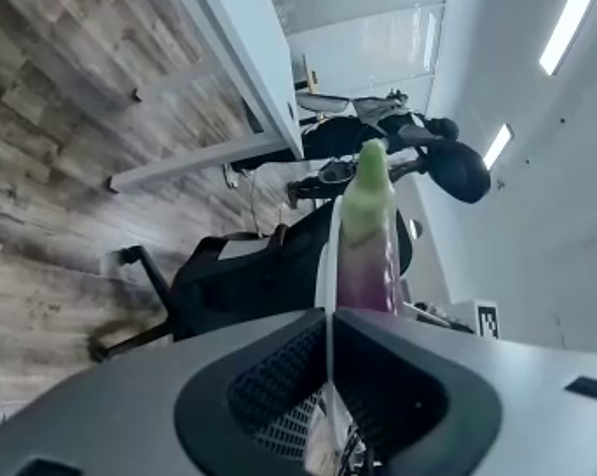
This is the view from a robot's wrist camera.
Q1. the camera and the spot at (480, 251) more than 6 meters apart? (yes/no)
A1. no

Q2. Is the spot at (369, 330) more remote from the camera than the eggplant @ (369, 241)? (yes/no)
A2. no

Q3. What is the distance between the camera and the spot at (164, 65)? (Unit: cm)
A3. 125.8

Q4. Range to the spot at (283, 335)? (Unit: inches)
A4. 3.7

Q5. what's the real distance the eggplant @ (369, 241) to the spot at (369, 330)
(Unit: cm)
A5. 4.6

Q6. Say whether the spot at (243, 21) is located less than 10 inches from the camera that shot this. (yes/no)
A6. no

